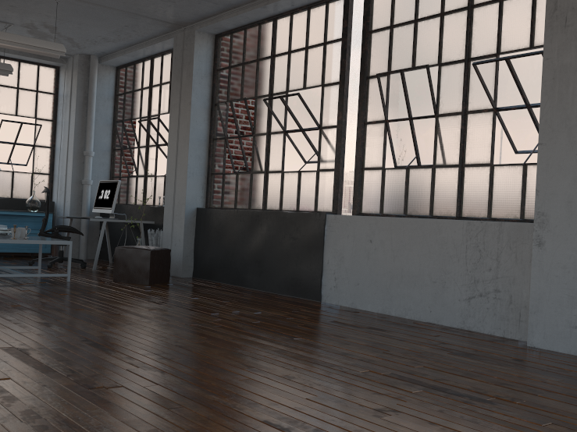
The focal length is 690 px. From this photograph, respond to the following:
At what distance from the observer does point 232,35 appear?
28.8ft

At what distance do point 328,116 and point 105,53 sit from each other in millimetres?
5163

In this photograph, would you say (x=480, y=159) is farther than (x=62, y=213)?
No

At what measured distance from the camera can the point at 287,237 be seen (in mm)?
7437

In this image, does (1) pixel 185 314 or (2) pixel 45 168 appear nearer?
(1) pixel 185 314

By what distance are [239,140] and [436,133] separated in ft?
10.3

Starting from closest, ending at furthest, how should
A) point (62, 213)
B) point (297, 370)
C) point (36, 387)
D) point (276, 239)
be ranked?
point (36, 387), point (297, 370), point (276, 239), point (62, 213)

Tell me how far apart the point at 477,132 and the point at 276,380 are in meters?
3.19

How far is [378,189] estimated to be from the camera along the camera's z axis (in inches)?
261

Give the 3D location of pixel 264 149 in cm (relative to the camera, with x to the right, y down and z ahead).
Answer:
(-28, -78, 812)

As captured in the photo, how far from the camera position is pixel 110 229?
1101 centimetres

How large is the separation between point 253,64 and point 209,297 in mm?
3079

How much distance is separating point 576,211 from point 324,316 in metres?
2.27

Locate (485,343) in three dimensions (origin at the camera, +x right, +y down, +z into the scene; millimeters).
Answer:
(1414, 917, 4935)

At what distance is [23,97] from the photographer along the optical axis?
1139 cm

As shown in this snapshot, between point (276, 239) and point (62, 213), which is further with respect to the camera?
point (62, 213)

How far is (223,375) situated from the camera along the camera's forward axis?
11.5ft

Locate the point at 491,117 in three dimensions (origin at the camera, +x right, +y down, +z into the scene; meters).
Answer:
(1.66, -0.81, 5.64)

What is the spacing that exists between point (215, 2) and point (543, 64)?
14.1 feet

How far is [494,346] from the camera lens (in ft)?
15.8

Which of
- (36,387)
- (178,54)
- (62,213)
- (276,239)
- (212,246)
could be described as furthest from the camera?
(62,213)

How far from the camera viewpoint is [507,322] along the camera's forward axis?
17.3 feet

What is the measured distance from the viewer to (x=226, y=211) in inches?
331
